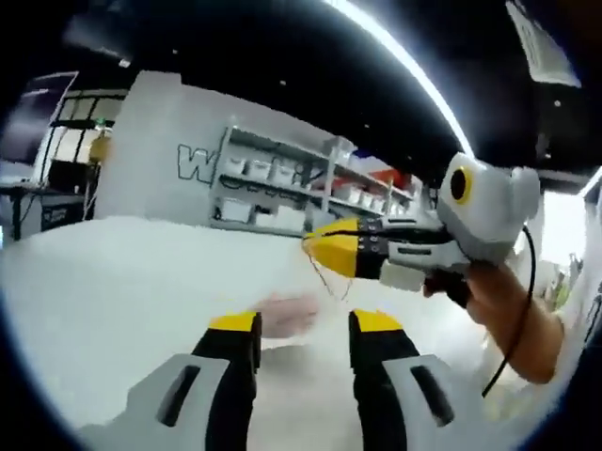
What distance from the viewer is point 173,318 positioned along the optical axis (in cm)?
17.6

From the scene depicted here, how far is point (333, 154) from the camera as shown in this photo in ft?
9.36

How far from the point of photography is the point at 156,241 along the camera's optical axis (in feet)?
1.55

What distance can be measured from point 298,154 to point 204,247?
104.24 inches

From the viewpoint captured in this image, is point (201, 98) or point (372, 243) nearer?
point (372, 243)

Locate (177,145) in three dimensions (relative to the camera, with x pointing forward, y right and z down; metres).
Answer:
(2.161, -1.731, -1.091)

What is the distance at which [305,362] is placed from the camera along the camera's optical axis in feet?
0.53

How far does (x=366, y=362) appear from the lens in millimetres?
63

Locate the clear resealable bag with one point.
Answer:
(287, 312)

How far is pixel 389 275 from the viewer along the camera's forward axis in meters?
0.12

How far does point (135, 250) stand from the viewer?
13.72 inches

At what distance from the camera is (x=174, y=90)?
190.0 centimetres

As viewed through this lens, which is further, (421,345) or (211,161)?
(211,161)

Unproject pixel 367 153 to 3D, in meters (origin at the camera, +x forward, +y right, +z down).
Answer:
(4.266, 1.456, -1.660)

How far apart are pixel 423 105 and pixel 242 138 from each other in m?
2.74

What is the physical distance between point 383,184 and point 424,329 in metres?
3.77

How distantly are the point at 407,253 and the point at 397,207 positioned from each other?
4.21m

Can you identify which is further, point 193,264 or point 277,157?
point 277,157

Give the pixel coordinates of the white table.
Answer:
(122, 273)
